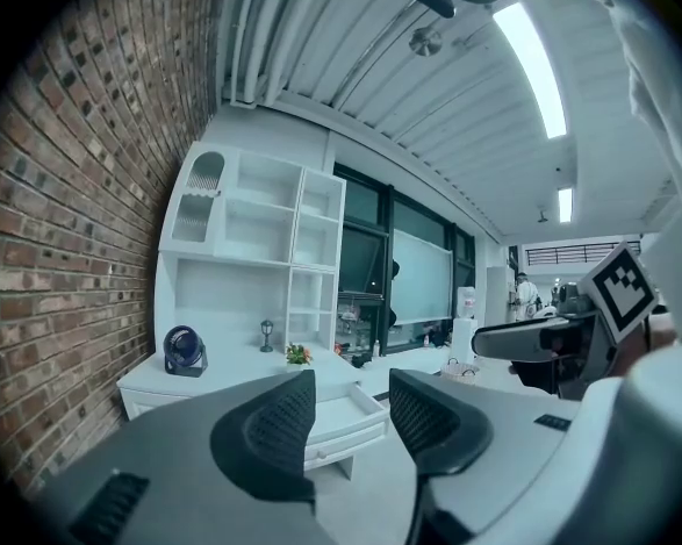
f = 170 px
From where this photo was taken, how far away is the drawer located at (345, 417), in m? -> about 0.573 m
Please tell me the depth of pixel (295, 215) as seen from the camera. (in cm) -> about 99.5 cm
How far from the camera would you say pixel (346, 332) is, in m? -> about 1.983 m
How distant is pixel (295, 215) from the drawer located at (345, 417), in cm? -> about 103.9 cm
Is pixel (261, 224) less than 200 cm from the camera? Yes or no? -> yes
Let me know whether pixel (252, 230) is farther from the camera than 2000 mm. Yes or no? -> no
